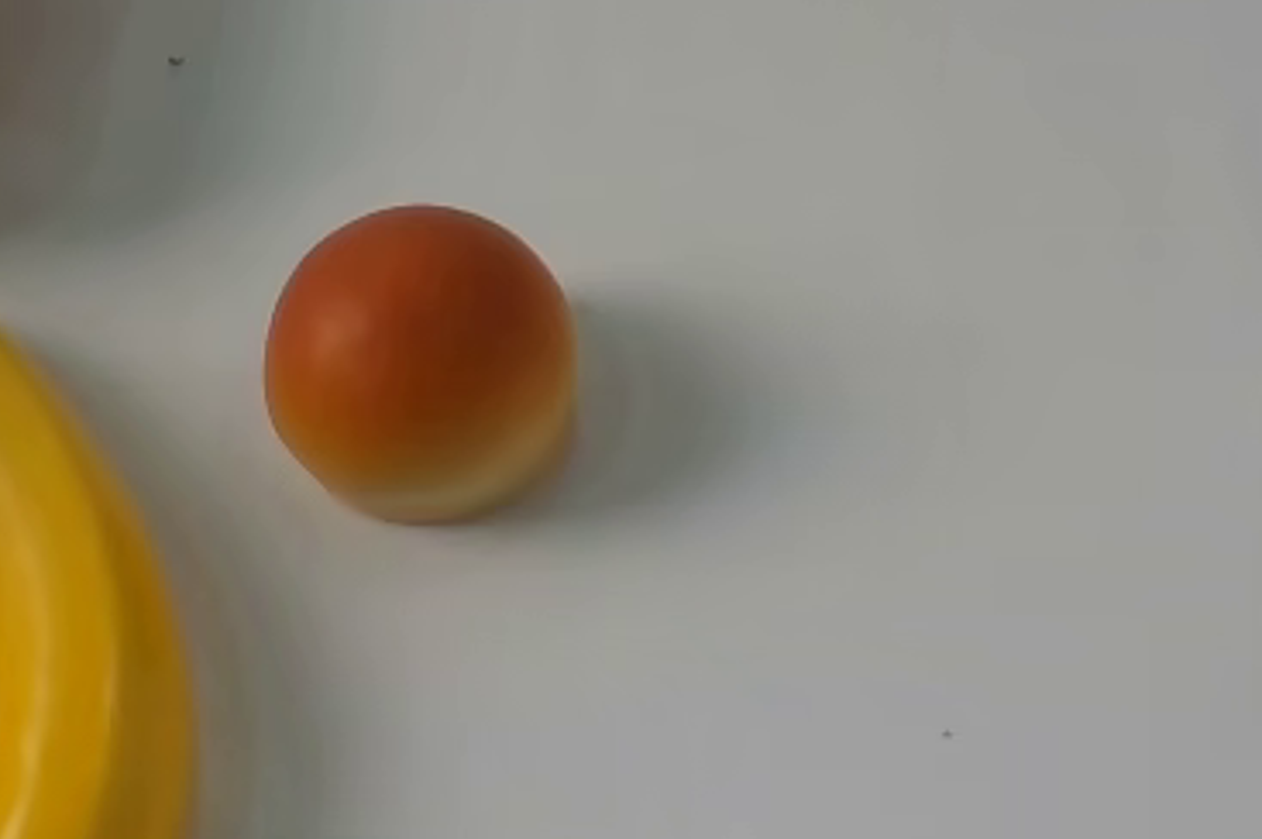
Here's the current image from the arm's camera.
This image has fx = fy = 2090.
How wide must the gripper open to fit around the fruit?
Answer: about 64 mm
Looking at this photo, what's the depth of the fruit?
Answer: about 413 mm
